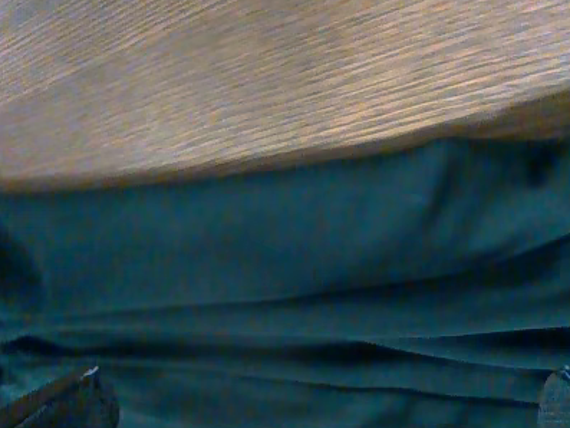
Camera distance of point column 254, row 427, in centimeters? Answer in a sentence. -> The camera sees point column 254, row 427 at a depth of 25.8 centimeters.
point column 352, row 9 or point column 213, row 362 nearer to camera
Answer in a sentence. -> Comparing point column 352, row 9 with point column 213, row 362, the nearer to the camera is point column 352, row 9.
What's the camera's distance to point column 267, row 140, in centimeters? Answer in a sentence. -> The z-distance from the camera to point column 267, row 140 is 21.6 centimeters.
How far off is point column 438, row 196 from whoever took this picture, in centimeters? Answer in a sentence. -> The range from the camera to point column 438, row 196 is 18.5 centimeters.
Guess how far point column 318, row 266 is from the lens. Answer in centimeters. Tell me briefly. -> The depth of point column 318, row 266 is 21.8 centimeters.
